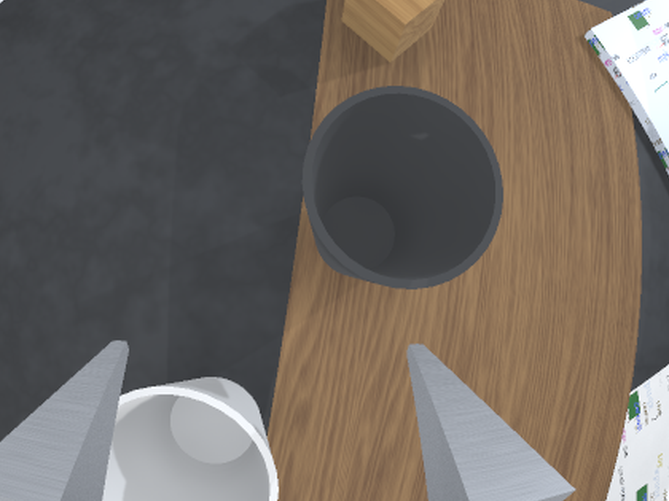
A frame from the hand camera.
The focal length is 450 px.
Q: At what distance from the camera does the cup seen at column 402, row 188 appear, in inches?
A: 8.7 inches.
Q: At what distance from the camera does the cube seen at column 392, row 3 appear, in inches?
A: 9.0 inches.
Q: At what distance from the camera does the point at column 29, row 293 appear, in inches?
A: 9.2 inches.
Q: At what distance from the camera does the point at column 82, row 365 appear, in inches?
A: 9.1 inches.
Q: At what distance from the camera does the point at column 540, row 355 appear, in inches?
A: 10.2 inches.
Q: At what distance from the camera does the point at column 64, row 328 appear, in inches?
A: 9.2 inches.
